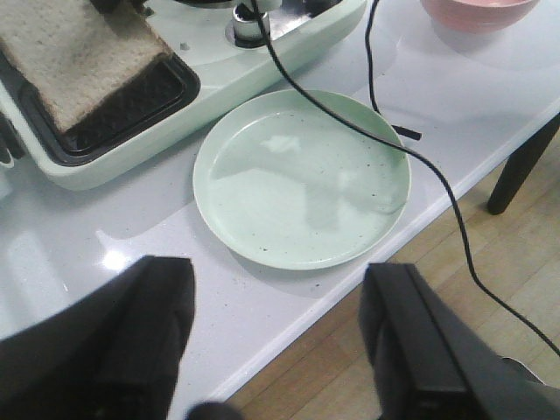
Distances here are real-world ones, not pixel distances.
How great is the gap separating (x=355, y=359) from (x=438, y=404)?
1037mm

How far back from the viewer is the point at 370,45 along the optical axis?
473mm

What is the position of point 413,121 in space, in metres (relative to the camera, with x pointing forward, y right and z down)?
(0.415, 0.128, -0.067)

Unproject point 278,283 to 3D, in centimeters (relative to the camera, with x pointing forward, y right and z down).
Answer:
(33.7, -0.2, 7.3)

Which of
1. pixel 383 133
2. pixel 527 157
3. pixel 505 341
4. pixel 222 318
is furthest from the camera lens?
pixel 505 341

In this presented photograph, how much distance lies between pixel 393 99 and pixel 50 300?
356 millimetres

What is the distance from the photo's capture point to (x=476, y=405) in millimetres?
69

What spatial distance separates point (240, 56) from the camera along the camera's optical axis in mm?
388

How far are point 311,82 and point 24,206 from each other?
0.975ft

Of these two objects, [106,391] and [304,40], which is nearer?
[106,391]

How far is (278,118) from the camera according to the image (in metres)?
0.42

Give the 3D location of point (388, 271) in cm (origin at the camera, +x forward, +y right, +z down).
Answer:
(10.4, 2.6, 2.0)

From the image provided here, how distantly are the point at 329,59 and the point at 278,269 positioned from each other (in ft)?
0.80

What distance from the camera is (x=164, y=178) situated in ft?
1.30

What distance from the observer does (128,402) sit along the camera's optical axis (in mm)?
73

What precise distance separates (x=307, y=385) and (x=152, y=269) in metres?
1.01

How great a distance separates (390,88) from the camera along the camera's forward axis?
0.44 m

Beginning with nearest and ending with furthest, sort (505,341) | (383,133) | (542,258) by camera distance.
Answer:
(383,133), (505,341), (542,258)

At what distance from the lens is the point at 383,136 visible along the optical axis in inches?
15.37

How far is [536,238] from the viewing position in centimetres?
116.6

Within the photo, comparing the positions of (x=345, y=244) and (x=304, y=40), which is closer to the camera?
(x=345, y=244)

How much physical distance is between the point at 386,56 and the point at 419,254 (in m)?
0.81

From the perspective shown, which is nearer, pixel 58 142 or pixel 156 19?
pixel 58 142
